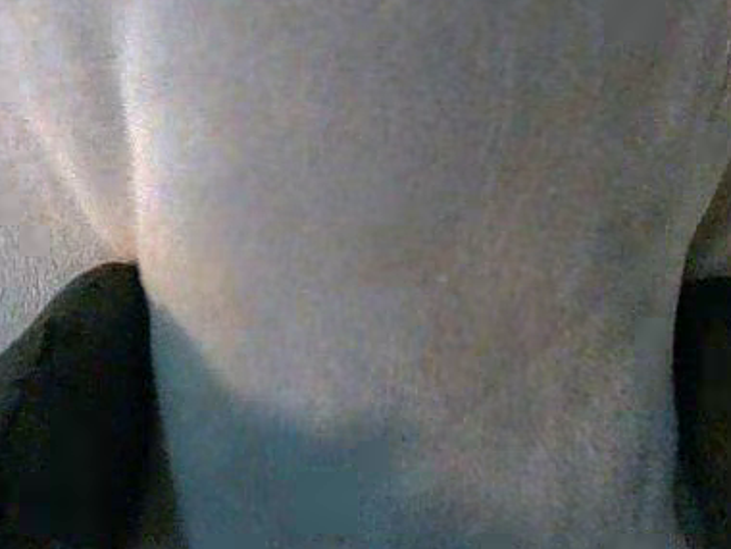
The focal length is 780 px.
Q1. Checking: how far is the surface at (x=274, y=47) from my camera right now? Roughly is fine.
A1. 68 mm

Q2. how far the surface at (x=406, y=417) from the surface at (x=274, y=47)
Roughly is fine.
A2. 38 mm

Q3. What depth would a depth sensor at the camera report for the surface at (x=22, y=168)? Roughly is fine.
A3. 94 mm

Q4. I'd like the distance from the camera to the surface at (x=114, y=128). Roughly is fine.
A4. 82 mm

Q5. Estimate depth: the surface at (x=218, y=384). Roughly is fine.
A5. 81 mm

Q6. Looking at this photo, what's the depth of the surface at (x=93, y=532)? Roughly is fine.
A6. 73 mm

